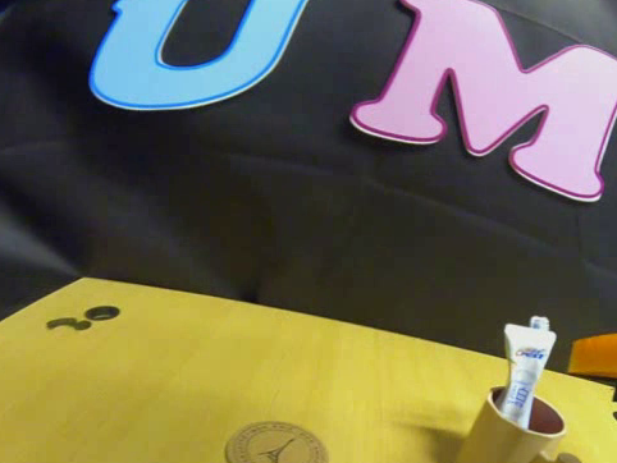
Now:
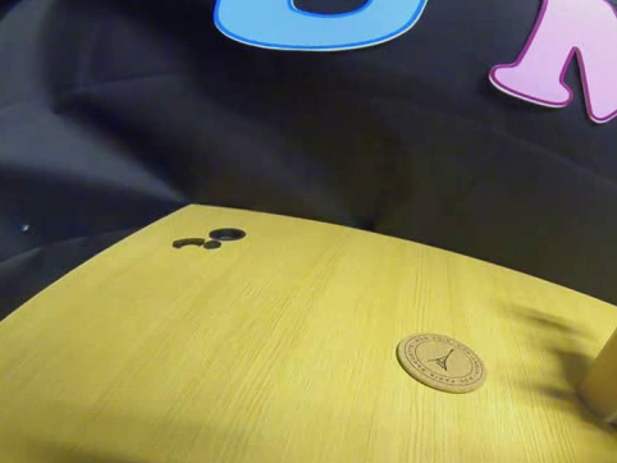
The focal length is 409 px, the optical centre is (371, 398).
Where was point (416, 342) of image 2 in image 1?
[252, 432]
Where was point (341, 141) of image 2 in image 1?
[210, 207]
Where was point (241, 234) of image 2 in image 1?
[116, 312]
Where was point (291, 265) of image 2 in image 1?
[150, 345]
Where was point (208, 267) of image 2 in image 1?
[70, 351]
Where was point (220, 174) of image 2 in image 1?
[106, 245]
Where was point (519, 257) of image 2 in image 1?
[406, 320]
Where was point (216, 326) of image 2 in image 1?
[56, 416]
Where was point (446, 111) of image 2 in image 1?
[312, 166]
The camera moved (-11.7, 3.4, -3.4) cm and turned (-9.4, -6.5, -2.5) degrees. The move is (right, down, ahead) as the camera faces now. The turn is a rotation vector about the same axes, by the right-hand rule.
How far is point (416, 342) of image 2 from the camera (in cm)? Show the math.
In image 1: (252, 432)
Lens distortion: too large to triangulate
Estimated depth: about 42.5 cm
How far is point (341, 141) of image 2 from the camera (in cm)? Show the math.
In image 1: (210, 207)
Lens distortion: too large to triangulate
Estimated depth: about 49.8 cm
